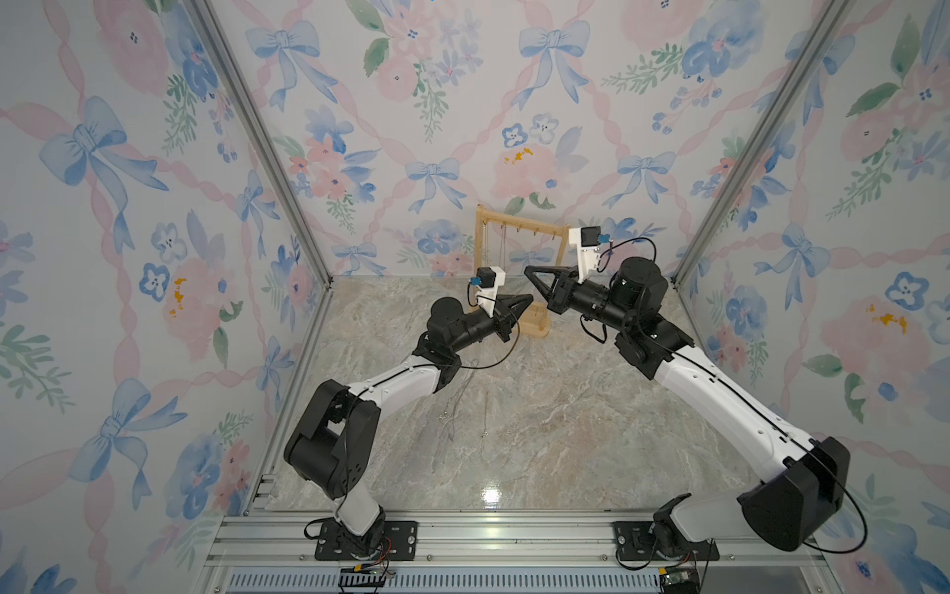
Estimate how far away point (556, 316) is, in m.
1.14
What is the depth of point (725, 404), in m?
0.47
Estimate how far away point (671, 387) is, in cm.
53.1
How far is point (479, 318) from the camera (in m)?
0.72
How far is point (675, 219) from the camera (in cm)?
109.8
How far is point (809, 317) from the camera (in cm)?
77.6
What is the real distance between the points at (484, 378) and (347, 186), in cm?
64.5
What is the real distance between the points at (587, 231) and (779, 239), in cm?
56.7
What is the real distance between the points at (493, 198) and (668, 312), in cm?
64.4
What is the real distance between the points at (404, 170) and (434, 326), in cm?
54.1
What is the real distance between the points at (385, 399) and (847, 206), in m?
0.90
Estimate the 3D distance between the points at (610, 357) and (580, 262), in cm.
53.0
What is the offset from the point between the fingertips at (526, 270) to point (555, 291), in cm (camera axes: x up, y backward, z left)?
-4.2, 4.2, -4.6
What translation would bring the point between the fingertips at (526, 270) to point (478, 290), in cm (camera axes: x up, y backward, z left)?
-3.7, -0.9, 8.7
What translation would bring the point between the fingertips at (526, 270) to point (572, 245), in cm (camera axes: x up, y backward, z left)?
3.2, 7.1, -6.8
